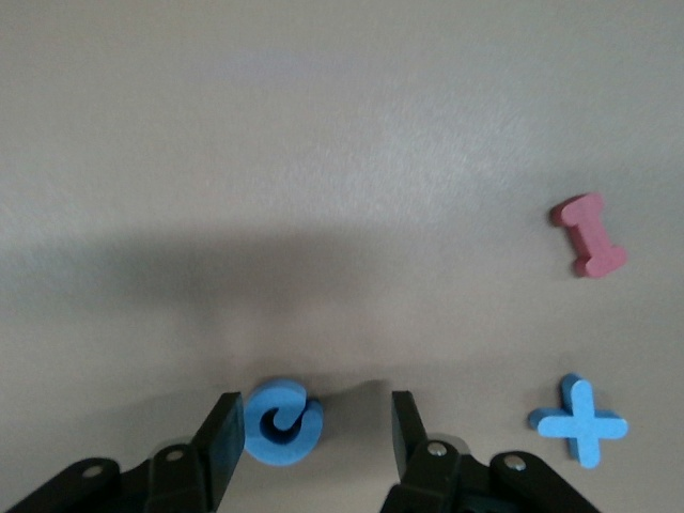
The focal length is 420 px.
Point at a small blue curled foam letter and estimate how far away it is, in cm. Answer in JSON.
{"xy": [282, 420], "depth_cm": 15.5}
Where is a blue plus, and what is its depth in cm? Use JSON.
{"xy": [578, 421], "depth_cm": 16.5}
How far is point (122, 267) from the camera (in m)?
0.157
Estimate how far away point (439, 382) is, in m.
0.168
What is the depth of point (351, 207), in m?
0.160
